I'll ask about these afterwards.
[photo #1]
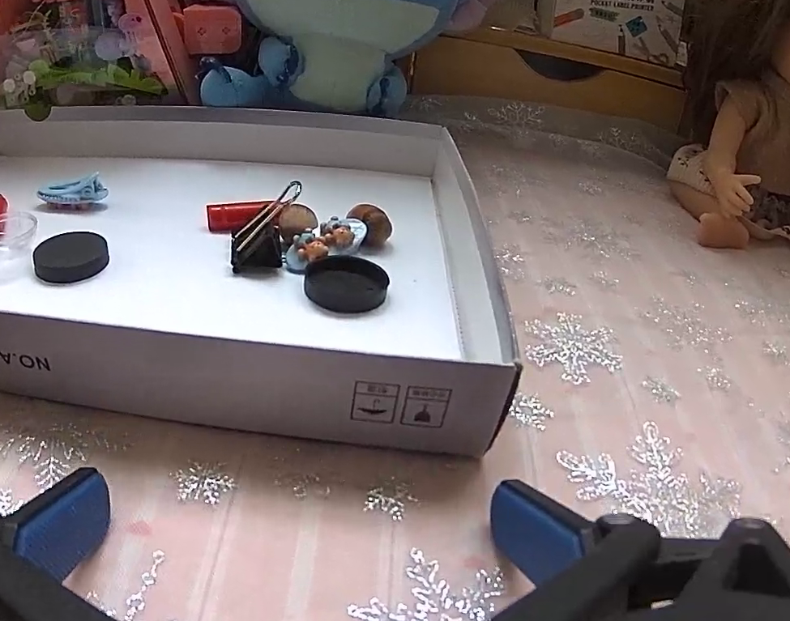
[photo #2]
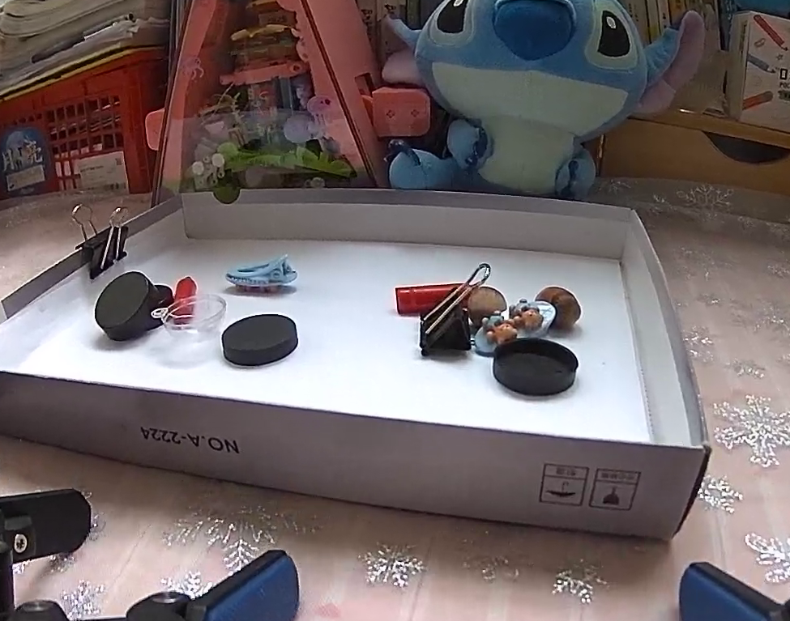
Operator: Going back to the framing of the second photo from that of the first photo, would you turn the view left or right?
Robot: Left.
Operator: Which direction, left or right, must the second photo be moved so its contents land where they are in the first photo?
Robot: Left.
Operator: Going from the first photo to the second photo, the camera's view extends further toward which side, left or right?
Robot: Left.
